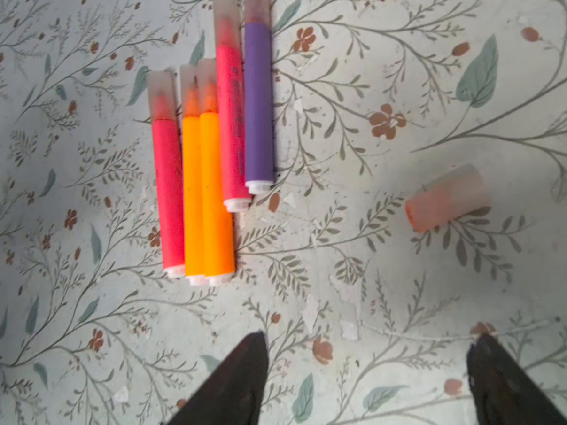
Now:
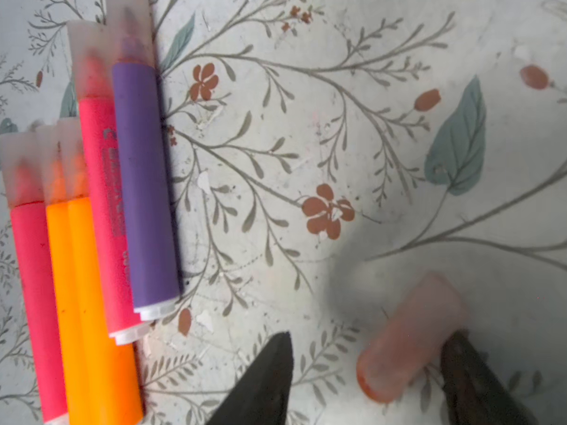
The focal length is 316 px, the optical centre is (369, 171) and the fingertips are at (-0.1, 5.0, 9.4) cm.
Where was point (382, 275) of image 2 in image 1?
[422, 161]
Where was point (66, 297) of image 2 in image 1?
[191, 179]
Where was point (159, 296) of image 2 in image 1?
[263, 177]
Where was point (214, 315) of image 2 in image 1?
[297, 196]
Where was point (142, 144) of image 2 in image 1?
[260, 77]
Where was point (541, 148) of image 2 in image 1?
[532, 77]
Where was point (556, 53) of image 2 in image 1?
[544, 20]
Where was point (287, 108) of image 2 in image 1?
[364, 55]
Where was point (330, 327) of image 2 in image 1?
[383, 198]
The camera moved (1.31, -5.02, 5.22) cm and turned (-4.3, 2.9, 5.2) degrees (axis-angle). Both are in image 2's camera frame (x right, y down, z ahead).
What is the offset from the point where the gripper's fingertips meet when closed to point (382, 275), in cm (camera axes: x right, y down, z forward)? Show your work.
Same point in image 1: (422, 161)
Lens distortion: small
Corrected for the turn = (422, 161) rotated by (4.3, -2.9, -5.2) degrees = (404, 133)
Disparity in y = 133 - 275 = -142 px
Pixels from centre = 133 - 171 = -38 px
Depth = (focal length * move down - pixels from centre * move ahead) / disparity = (316 * (-5.02) - (-38) * 5.22) / (-142) = (-1586.32 - (-198.36)) / (-142) = -1387.96 / (-142) = 9.8 cm
Right of the camera ~ 0.4 cm
Down from the camera ~ 3.0 cm
From the fingertips = (right, down, depth) - fingertips = (0.4, 3.0, 9.8) - (-0.1, 5.0, 9.4) = (0.5, -2.0, 0.4) cm
Between the fingers? maybe
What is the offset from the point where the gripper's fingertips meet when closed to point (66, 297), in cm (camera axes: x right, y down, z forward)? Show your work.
Same point in image 1: (191, 179)
Lens distortion: small
Corrected for the turn = (191, 179) rotated by (4.3, -2.9, -5.2) degrees = (170, 173)
Disparity in y = 173 - 297 = -124 px
Pixels from centre = 173 - 171 = 2 px
Depth = (focal length * move down - pixels from centre * move ahead) / disparity = (316 * (-5.02) - 2 * 5.22) / (-124) = (-1586.32 - 10.44) / (-124) = -1596.76 / (-124) = 12.9 cm
Right of the camera ~ -12.4 cm
Down from the camera ~ 4.8 cm
From the fingertips = (right, down, depth) - fingertips = (-12.4, 4.8, 12.9) - (-0.1, 5.0, 9.4) = (-12.3, -0.2, 3.5) cm
Between the fingers? no
